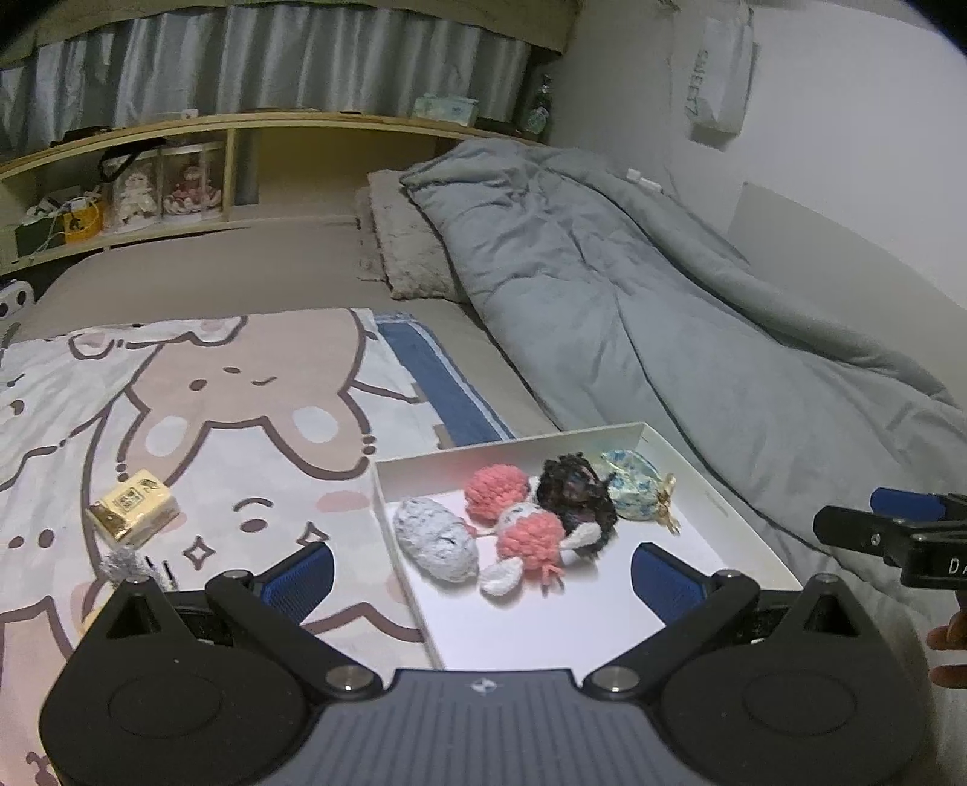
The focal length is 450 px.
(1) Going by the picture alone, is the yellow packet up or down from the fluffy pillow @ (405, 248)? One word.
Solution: down
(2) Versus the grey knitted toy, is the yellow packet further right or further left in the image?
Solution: left
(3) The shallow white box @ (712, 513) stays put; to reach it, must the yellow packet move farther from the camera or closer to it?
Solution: farther
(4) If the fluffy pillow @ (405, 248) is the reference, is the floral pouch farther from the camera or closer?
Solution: closer
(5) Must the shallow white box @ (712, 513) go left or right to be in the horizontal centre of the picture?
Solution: left
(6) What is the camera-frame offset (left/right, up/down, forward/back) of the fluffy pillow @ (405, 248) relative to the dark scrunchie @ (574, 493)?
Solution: left by 229 mm, up by 421 mm and forward by 435 mm
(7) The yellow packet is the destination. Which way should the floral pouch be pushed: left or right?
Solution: left
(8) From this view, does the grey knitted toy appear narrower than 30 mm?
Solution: nope
